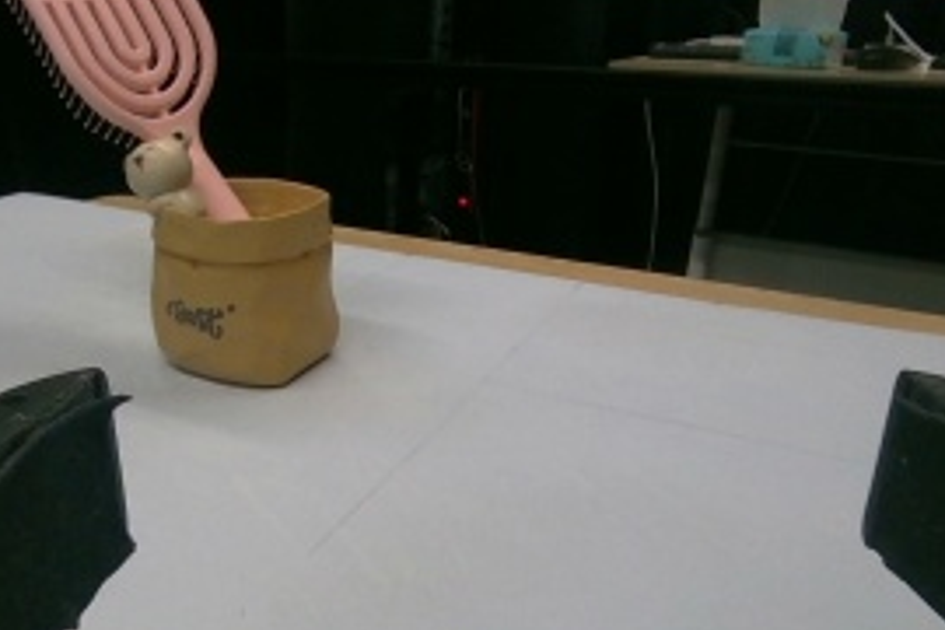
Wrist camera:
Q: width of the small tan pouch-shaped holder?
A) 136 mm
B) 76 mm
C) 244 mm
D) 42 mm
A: B
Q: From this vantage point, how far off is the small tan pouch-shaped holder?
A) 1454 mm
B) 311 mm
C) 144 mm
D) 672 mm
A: B
